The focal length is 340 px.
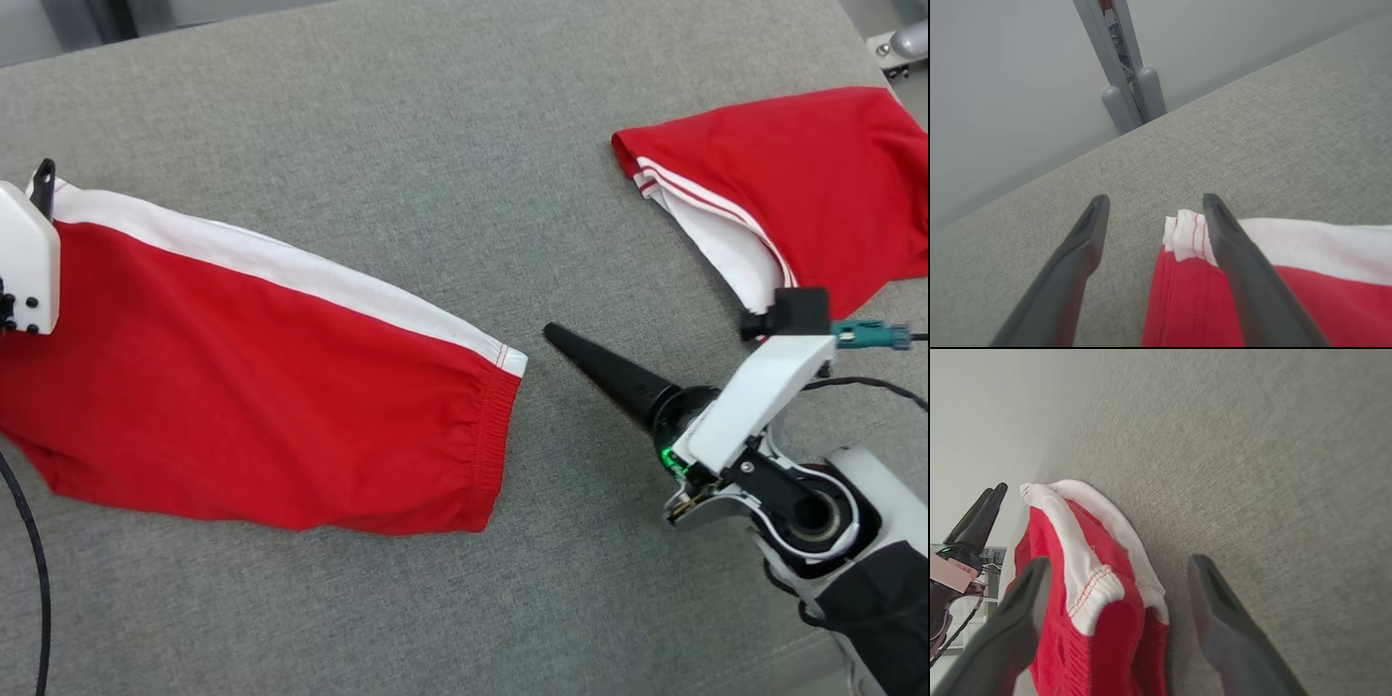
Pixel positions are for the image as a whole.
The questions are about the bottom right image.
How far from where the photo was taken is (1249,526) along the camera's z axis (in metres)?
0.14

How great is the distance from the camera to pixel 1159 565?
187 millimetres

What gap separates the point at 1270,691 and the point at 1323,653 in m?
0.05

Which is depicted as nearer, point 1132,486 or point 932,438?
point 1132,486

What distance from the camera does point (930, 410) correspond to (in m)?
0.61

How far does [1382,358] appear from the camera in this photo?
0.11m

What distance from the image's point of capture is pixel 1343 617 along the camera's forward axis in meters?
0.11

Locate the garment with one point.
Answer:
(1102,661)

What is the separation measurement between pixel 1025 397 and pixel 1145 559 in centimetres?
57.1

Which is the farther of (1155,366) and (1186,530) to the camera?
(1155,366)

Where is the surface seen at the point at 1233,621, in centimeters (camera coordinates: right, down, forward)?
(1.7, 2.3, 8.1)

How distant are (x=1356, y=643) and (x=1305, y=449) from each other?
0.206 feet

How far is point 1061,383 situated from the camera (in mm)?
625

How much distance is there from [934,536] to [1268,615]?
1078 millimetres

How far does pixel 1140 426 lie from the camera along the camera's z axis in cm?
23.1

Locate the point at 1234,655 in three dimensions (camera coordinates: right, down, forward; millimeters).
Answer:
(16, 29, 75)

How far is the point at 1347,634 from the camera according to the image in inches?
4.11

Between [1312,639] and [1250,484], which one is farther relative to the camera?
[1250,484]
